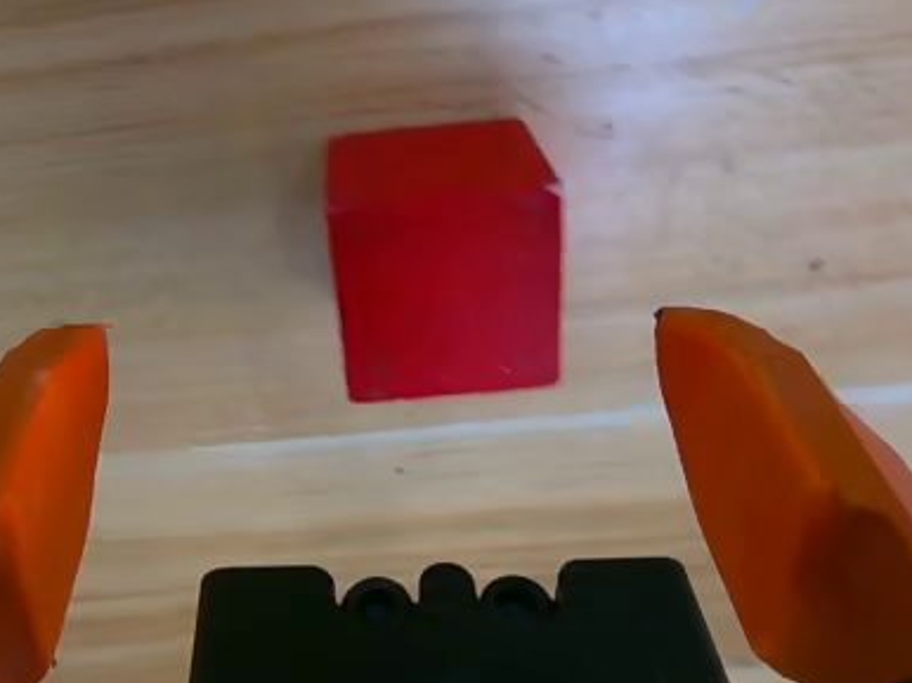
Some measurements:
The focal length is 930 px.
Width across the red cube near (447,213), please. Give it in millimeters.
38

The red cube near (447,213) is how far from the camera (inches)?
6

